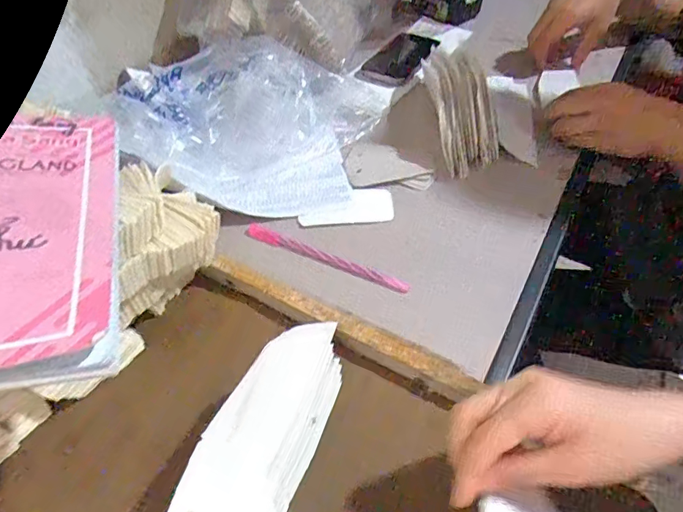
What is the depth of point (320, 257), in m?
0.46
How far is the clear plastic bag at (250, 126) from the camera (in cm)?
55.5
